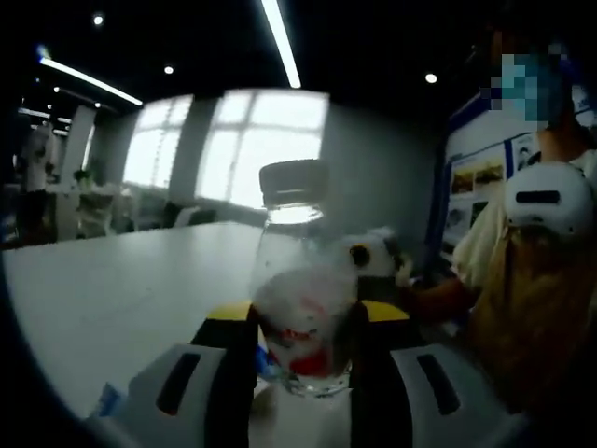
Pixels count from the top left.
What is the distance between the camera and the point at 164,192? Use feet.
Approximately 8.8 ft.

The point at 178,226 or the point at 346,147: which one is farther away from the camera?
The point at 346,147.

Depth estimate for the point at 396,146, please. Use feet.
Approximately 7.6 ft.

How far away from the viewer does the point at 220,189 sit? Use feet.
Approximately 8.6 ft.

